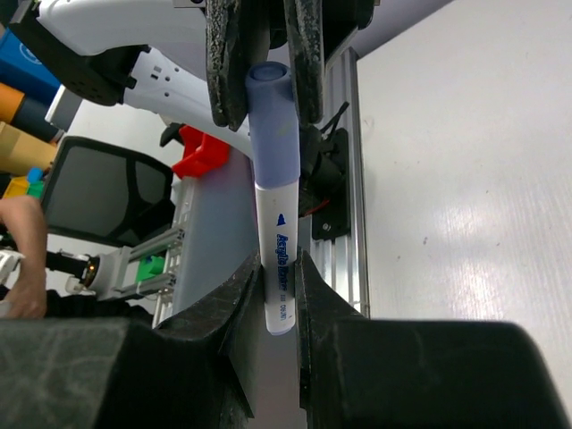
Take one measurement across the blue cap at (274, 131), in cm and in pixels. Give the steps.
Real span ≈ 3.3 cm
Edges: (268, 61), (279, 186)
Span in pixels = √((279 - 268)² + (186 - 61)²) = 125 px
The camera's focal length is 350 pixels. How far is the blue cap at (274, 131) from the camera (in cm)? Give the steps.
Depth = focal length · real span / span in pixels = 350 · 3.3 / 125 = 9.2 cm
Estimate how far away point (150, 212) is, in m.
1.320
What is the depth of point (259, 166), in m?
0.096
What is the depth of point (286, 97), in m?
0.082
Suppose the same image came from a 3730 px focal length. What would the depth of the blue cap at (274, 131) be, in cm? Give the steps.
Depth = focal length · real span / span in pixels = 3730 · 3.3 / 125 = 98.5 cm
